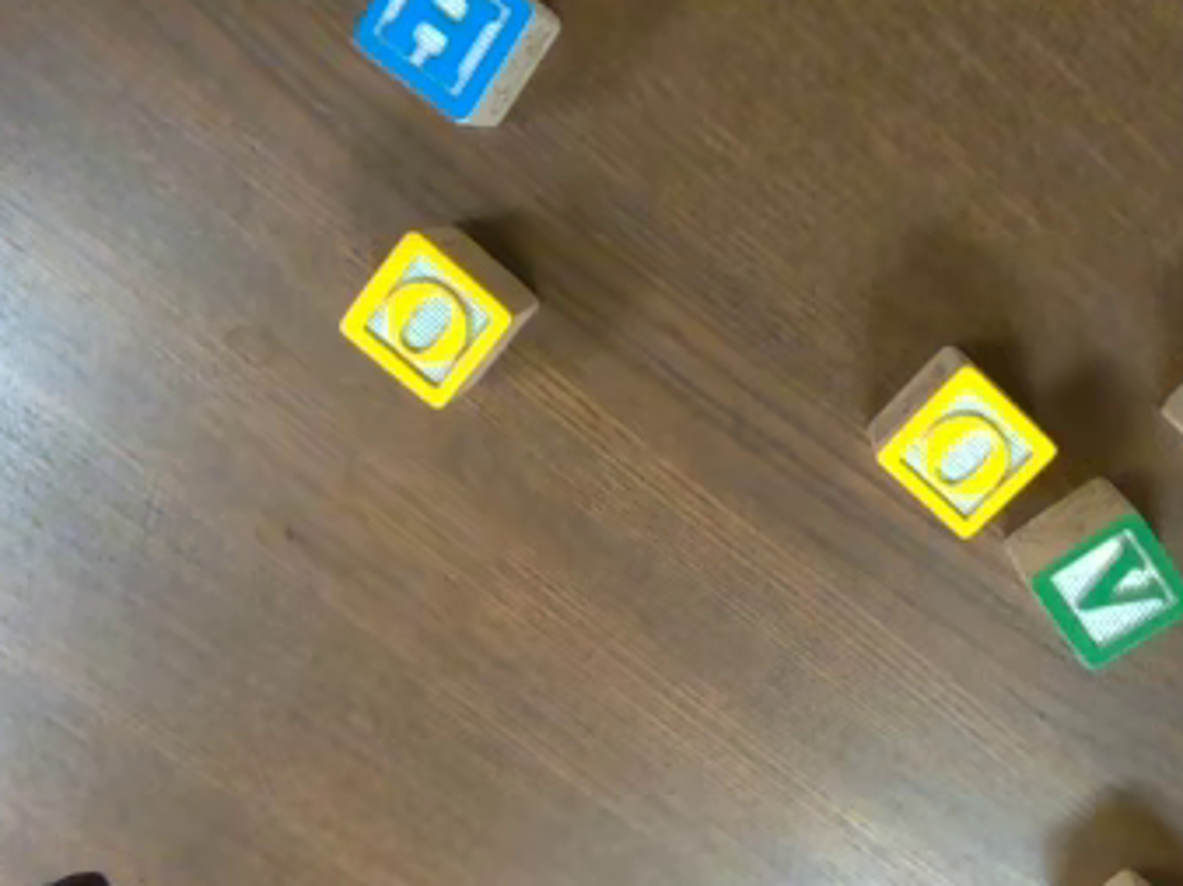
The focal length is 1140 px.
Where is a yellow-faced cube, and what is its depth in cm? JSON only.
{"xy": [442, 306], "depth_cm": 26.1}
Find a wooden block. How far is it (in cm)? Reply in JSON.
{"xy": [964, 446], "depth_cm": 26.2}
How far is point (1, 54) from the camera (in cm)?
28.2
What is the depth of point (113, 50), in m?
0.28
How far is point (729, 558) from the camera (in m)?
0.31
